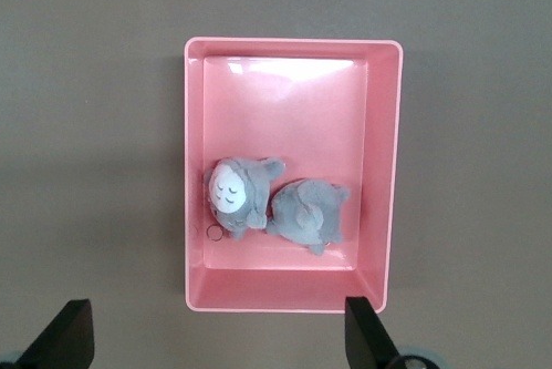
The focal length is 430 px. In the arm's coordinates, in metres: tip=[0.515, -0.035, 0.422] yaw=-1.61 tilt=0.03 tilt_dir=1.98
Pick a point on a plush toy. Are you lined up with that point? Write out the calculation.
Plush toy: at (306, 205)
Where the gripper would land: (243, 152)
Error right in the picture ≈ 0.077 m
Error up in the picture ≈ -0.055 m
Picture right, in the arm's axes = (cos(yaw), sin(yaw)) = (cos(-1.61), sin(-1.61)) = (-0.039, -0.999)
Picture up, in the arm's axes = (-sin(yaw), cos(yaw)) = (0.999, -0.039)
Move = error right × picture right + error up × picture up = 0.077 × (-0.039, -0.999) + (-0.055) × (0.999, -0.039) = (-0.058, -0.075) m
Target = tip + move = (0.515, -0.035) + (-0.058, -0.075) = (0.457, -0.110) m
Length of the move = √((-0.058)² + (-0.075)²) = 0.095 m
Lined up (within 0.02 m)? 0.095 ≥ 0.02, so no
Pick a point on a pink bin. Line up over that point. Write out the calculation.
Pink bin: at (312, 103)
Where the gripper would land: (243, 152)
Error right in the picture ≈ 0.094 m
Error up in the picture ≈ 0.065 m
Picture right, in the arm's axes = (cos(yaw), sin(yaw)) = (cos(-1.61), sin(-1.61)) = (-0.039, -0.999)
Picture up, in the arm's axes = (-sin(yaw), cos(yaw)) = (0.999, -0.039)
Move = error right × picture right + error up × picture up = 0.094 × (-0.039, -0.999) + 0.065 × (0.999, -0.039) = (0.061, -0.096) m
Target = tip + move = (0.515, -0.035) + (0.061, -0.096) = (0.576, -0.131) m
Length of the move = √(0.061² + (-0.096)²) = 0.114 m
Lined up before moving (within 0.02 m)? 0.114 ≥ 0.02, so no
